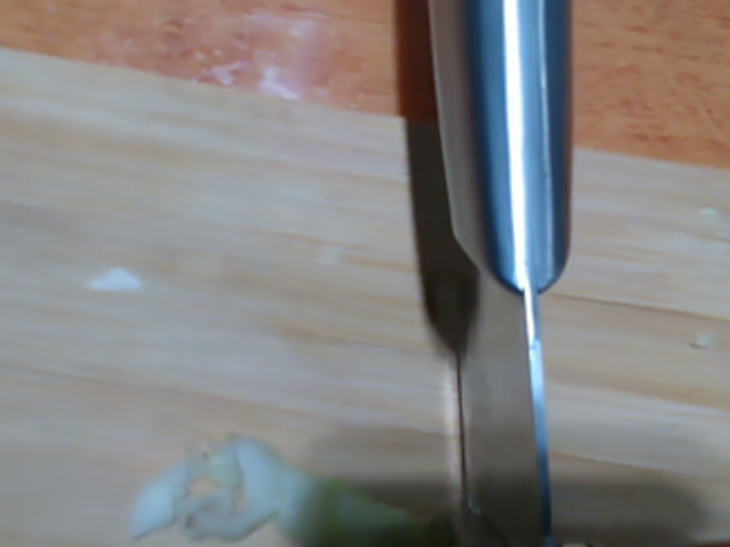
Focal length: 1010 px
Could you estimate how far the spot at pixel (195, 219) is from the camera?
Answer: 9.4 inches
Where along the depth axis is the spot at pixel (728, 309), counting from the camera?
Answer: 9.7 inches
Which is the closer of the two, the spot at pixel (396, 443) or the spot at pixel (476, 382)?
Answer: The spot at pixel (476, 382)
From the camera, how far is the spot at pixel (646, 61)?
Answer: 10.5 inches
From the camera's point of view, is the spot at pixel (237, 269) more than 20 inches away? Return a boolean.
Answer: False
